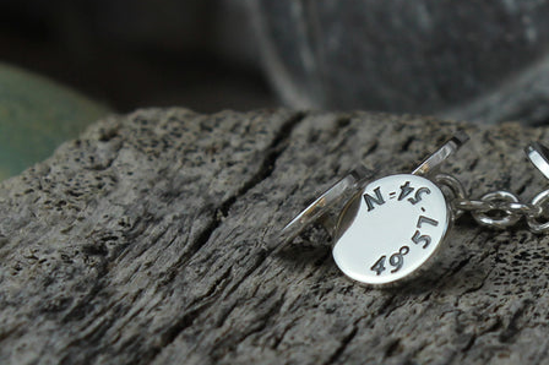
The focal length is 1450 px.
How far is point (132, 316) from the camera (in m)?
0.174
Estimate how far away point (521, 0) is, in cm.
23.8
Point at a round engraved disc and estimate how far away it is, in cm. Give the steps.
Position in the image: (391, 229)
Edges: (342, 270), (439, 189)
Size in the image = √((439 - 342)² + (270 - 189)²) = 126 px
Actual size ≈ 1.6 cm
Depth = focal length · actual size / size in the image = 1450 · 1.6 / 126 = 18.4 cm
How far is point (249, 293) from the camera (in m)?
0.178
